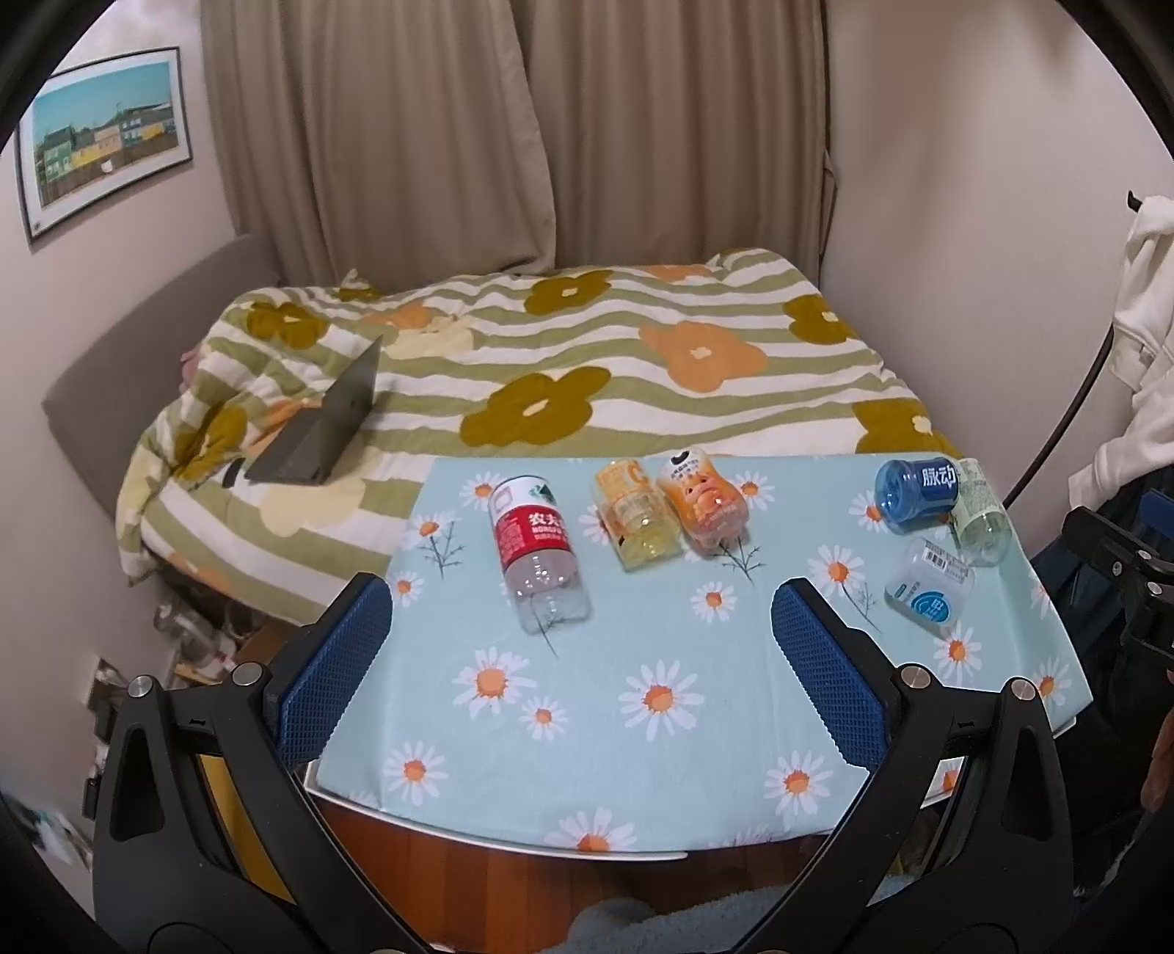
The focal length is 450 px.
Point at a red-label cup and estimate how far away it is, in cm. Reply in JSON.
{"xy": [540, 562], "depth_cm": 34.7}
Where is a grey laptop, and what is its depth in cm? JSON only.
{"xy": [323, 434], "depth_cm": 72.5}
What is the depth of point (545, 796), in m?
0.25
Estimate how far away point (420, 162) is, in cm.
123.5
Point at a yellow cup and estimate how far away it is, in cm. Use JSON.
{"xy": [635, 518], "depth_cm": 37.7}
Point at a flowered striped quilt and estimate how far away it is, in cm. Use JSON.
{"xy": [573, 353], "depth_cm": 99.6}
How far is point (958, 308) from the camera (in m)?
0.74
